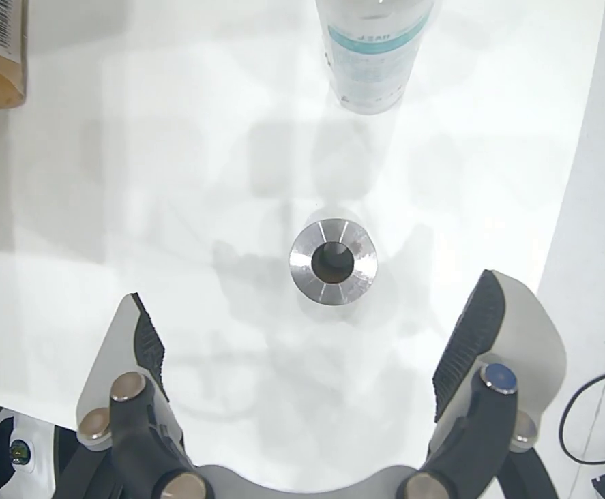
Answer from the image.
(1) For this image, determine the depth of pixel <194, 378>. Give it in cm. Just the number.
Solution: 22.3
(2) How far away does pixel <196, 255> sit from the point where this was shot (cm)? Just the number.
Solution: 21.2
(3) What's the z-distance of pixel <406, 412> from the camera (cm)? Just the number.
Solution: 19.6
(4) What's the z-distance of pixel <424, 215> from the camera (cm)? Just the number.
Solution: 18.1
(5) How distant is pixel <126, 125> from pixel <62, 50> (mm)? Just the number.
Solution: 69
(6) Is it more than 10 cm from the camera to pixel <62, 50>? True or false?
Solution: true
